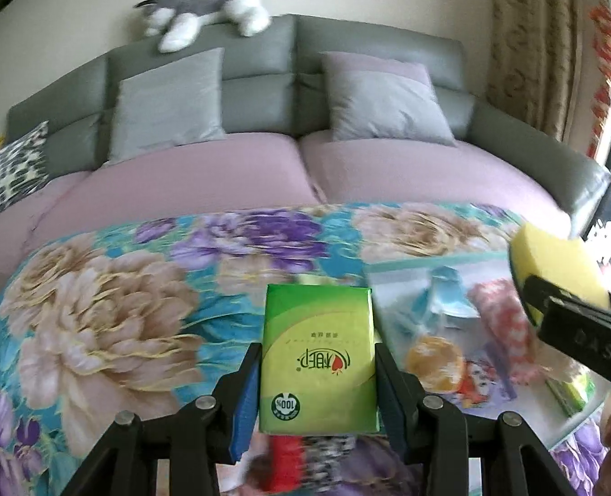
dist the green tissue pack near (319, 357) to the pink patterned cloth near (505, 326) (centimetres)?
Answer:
~22 cm.
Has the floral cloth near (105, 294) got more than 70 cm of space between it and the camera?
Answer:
No.
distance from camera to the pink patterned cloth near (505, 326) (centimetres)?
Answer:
~21 cm.
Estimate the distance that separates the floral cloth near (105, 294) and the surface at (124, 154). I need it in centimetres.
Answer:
~63 cm.
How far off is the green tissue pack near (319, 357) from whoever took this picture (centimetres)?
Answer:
~10 cm.
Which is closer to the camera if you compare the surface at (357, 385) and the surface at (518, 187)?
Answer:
The surface at (357, 385).
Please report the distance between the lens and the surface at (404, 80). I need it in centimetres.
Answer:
~76 cm.
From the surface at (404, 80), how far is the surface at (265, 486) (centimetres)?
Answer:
~101 cm.
